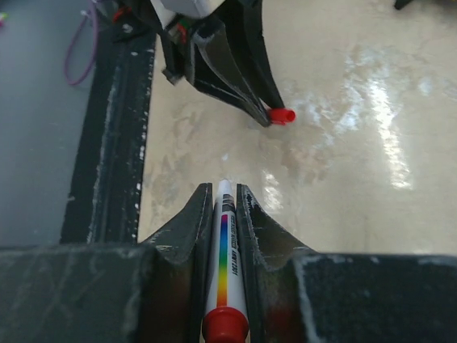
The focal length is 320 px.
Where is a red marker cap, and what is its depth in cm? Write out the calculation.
Location: (224, 326)
Edges: (203, 324), (248, 324)
Size in pixels = 248 − 203 = 45 px
Real size ≈ 1.1 cm
Depth = focal length × real size ÷ size in pixels = 320 × 1.1 ÷ 45 = 7.8 cm
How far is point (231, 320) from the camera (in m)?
0.08
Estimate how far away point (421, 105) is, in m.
0.28
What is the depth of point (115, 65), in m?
0.48
